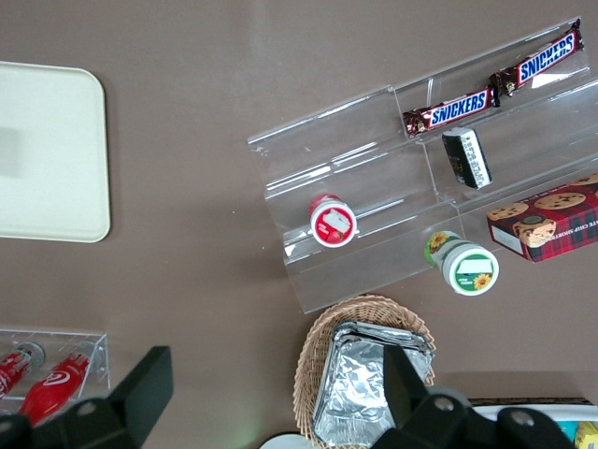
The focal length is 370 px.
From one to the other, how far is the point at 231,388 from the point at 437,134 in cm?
55.3

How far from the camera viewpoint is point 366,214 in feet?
1.948

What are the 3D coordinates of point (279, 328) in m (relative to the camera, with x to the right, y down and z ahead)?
(-0.043, 0.186, 0.644)

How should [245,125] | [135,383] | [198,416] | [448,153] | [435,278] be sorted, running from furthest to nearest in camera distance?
[198,416]
[435,278]
[245,125]
[448,153]
[135,383]

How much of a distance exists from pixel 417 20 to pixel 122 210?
52.6 cm

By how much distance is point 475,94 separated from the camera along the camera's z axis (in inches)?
19.24

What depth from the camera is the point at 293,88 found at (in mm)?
549

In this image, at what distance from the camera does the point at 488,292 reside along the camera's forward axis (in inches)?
24.95

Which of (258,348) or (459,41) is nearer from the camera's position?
(459,41)

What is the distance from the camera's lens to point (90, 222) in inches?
23.23

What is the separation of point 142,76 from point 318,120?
263mm

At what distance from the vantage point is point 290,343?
2.141 feet

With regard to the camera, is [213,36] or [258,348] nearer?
[213,36]

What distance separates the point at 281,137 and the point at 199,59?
15.9cm

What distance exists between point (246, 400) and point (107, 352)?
0.842 ft

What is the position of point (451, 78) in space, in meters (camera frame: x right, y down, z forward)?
(0.218, -0.213, 0.552)

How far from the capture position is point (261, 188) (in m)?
0.585

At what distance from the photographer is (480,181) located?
446 mm

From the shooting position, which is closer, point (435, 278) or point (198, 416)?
point (435, 278)

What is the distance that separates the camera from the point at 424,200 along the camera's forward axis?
1.942 feet

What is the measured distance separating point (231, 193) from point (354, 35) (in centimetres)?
29.6

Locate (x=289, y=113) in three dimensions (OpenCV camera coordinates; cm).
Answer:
(-2.3, -16.2, 55.6)

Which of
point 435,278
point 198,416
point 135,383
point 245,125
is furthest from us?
point 198,416
